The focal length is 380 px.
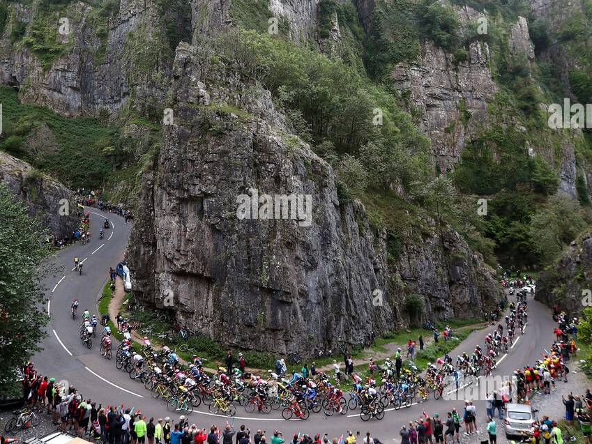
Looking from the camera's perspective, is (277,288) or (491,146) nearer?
(277,288)

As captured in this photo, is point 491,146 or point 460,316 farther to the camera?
point 491,146

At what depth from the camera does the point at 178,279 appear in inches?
1060

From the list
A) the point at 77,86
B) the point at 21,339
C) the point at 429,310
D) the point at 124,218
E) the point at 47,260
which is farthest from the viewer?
the point at 77,86

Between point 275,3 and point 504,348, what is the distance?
59.9 metres

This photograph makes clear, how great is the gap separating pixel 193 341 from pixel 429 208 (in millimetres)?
32983

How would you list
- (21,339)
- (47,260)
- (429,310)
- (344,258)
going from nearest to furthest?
(21,339), (47,260), (344,258), (429,310)

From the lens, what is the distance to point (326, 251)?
28.2 m

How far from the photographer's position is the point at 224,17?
56651 mm

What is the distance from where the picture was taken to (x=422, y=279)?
39017mm

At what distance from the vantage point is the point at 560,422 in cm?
1879

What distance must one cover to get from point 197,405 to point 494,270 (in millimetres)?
52600

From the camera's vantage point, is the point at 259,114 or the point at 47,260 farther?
the point at 259,114

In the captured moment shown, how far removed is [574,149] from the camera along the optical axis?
272ft

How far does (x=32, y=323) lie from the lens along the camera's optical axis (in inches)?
613

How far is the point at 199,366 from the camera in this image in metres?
20.7

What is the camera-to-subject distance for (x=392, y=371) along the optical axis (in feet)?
78.5

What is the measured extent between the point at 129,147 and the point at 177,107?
122 feet

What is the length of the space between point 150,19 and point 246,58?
4514 centimetres

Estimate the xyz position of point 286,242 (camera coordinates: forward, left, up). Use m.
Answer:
(25.83, 0.68, -1.40)

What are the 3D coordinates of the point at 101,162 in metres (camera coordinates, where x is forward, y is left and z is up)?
(62.98, 32.68, 9.98)

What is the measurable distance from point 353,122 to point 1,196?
34558mm

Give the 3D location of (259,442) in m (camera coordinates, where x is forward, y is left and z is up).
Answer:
(13.65, 1.35, -8.09)
